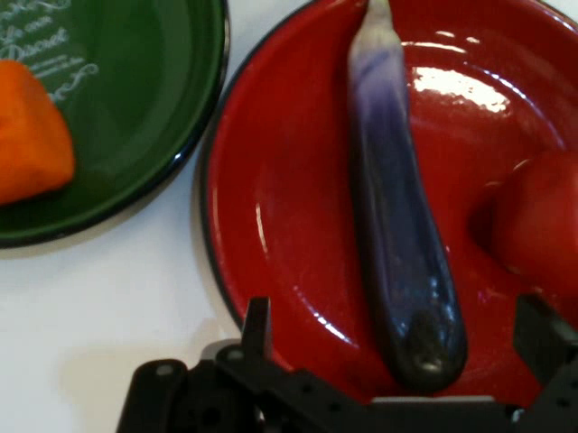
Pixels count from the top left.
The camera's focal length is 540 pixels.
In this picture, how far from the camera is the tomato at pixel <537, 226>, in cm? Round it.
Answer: about 26cm
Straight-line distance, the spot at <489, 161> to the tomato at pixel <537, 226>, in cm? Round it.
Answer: about 7cm
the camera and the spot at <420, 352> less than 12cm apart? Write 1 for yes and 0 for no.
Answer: 0
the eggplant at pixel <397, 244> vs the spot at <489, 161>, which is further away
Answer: the spot at <489, 161>
